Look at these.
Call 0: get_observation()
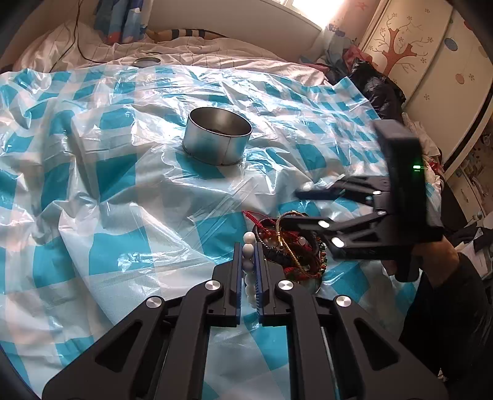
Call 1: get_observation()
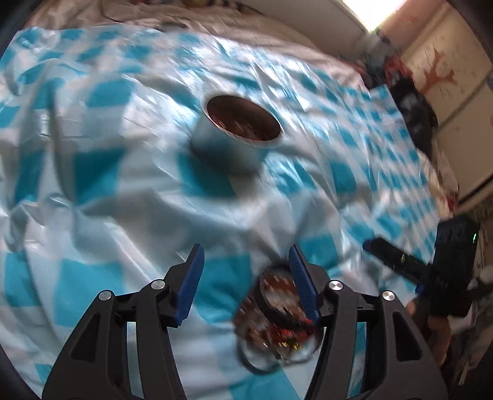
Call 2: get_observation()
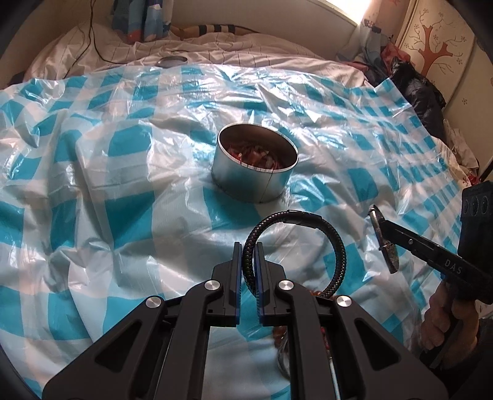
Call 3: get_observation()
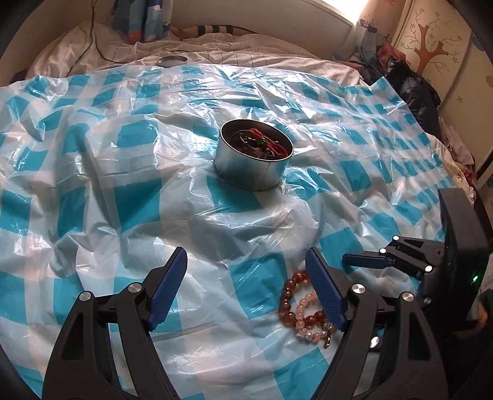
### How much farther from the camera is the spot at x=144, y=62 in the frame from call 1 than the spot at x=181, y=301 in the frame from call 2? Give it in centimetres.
17.4 centimeters

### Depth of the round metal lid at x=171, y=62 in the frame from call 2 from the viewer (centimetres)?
44.7 centimeters

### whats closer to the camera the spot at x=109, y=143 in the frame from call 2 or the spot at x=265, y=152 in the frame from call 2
the spot at x=109, y=143 in the frame from call 2

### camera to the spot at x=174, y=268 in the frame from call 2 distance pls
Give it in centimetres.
15.1 centimeters

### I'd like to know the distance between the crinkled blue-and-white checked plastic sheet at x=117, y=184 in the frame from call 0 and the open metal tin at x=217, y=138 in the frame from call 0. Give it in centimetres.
13.6 centimeters

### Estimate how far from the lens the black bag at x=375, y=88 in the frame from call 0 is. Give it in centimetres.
69.2 centimeters

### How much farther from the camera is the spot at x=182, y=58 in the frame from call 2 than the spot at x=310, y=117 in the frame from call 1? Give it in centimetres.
12.0 centimeters

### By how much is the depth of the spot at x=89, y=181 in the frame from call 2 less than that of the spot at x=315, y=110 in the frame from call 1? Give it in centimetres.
21.9 centimeters

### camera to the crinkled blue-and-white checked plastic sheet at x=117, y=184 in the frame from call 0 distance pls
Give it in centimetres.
18.4 centimeters

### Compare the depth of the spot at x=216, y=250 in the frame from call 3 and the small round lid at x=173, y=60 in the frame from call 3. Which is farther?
the small round lid at x=173, y=60 in the frame from call 3

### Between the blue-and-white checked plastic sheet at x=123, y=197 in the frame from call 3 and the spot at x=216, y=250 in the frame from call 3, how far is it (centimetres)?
11.6 centimeters

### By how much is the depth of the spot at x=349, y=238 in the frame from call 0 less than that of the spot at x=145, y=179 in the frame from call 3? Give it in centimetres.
4.8 centimeters

